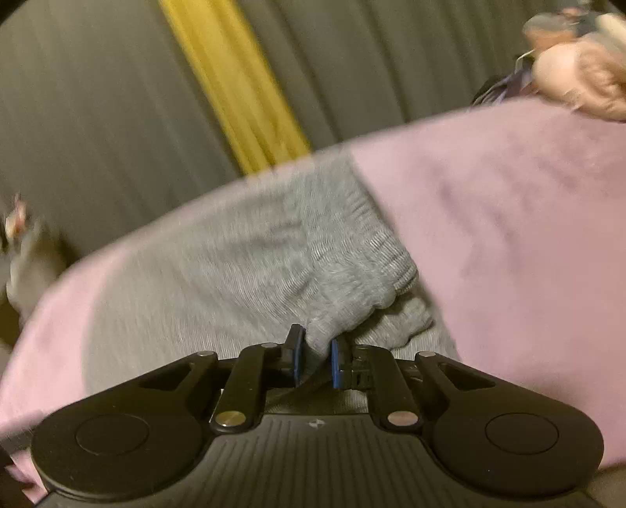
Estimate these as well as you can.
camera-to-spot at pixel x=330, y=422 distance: 5.8 cm
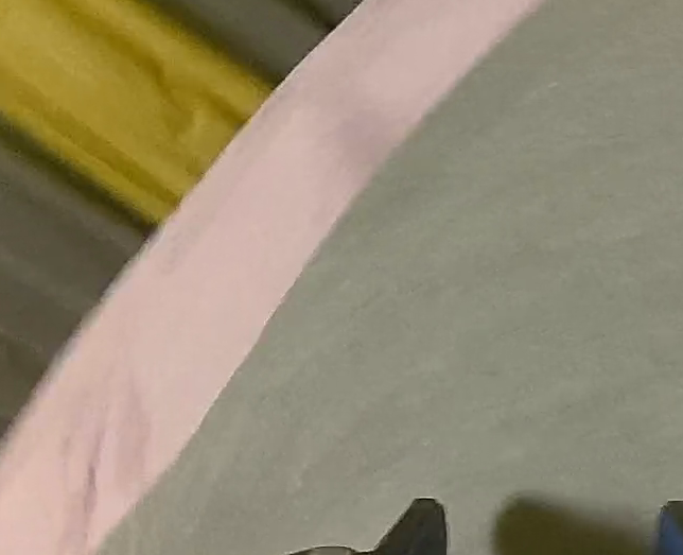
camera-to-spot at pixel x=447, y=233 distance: 24.0 cm
